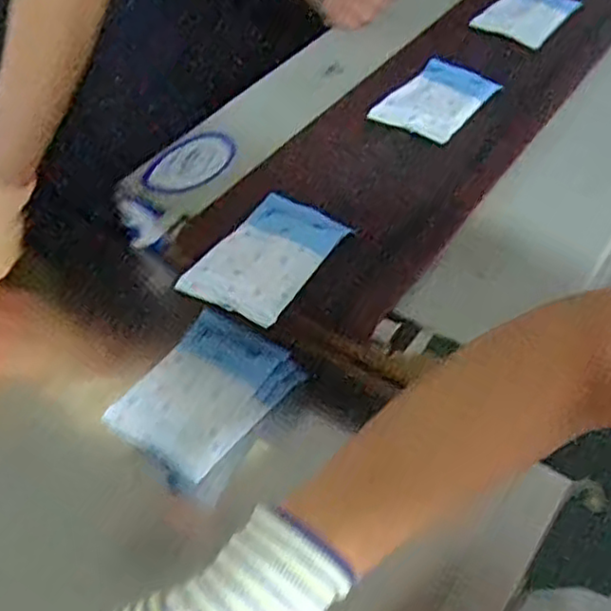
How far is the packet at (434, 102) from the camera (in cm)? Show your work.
Edge pixels: (366, 118), (501, 87)
Real size ≈ 14.0 cm
Size in the image = √((501 − 366)² + (118 − 87)²) = 139 px
Focal length ≈ 690 px
Depth = focal length × real size / size in the image = 690 × 14.0 / 139 = 69.5 cm
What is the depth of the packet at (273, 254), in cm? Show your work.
Edge pixels: (175, 288), (350, 229)
Real size ≈ 14.9 cm
Size in the image = √((350 − 175)² + (288 − 229)²) = 185 px
Depth = focal length × real size / size in the image = 690 × 14.9 / 185 = 55.6 cm
